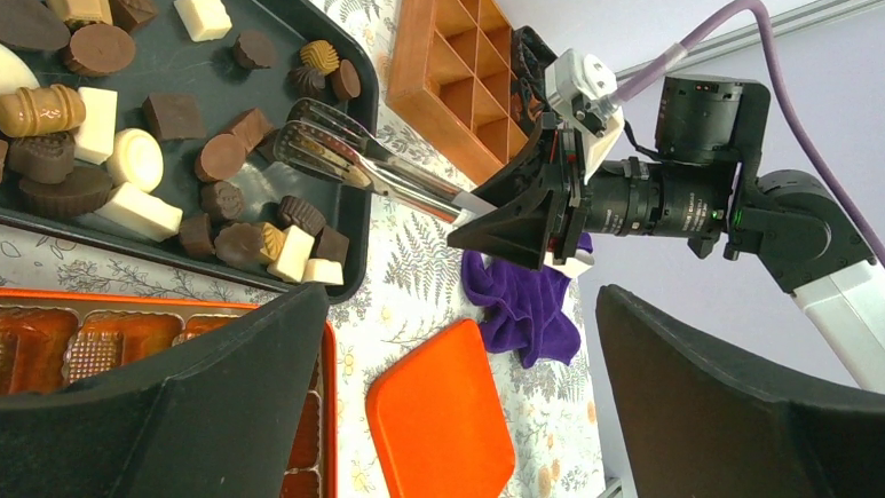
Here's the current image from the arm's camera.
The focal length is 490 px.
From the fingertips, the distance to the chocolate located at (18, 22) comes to 10.0 inches.
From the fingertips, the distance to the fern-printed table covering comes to 12.8 inches.
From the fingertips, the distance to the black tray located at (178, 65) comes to 10.9 inches.
